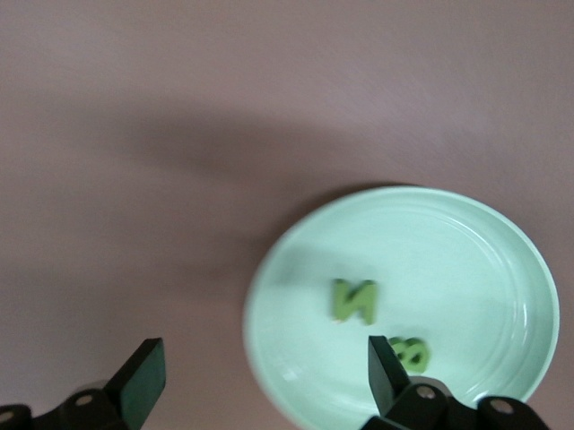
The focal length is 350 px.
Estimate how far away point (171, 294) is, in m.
0.260
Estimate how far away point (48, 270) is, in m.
0.262
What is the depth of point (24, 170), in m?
0.242
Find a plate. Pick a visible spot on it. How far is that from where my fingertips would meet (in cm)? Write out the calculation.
Where the fingertips would meet: pixel (266, 342), depth ≈ 16.4 cm
Plate: pixel (465, 268), depth ≈ 23.4 cm
Forward = object depth - fingertip depth = 23.4 - 16.4 = 7.0 cm
Right of the fingertips ≈ 13.1 cm
Down from the fingertips ≈ -2.5 cm
Straight-line distance = sqrt(forward^2 + right^2 + down^2) = sqrt(7.0^2 + 13.1^2 + (-2.5)^2) = 15.1 cm
